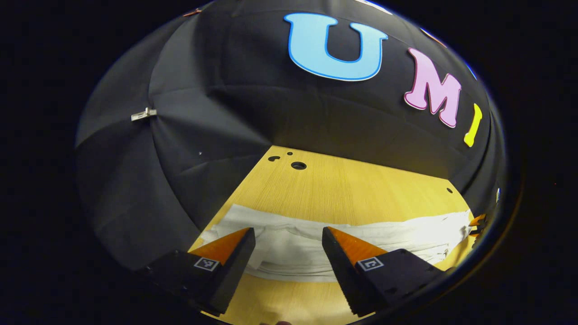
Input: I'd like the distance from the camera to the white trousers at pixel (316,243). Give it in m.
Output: I'd say 0.217 m.
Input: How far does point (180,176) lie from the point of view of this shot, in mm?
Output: Maybe 431 mm.
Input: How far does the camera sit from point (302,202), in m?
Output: Roughly 0.331 m.
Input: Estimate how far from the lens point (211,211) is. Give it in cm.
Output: Maybe 53.4 cm.
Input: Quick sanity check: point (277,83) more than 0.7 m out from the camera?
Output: nope
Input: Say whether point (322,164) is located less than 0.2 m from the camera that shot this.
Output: nope
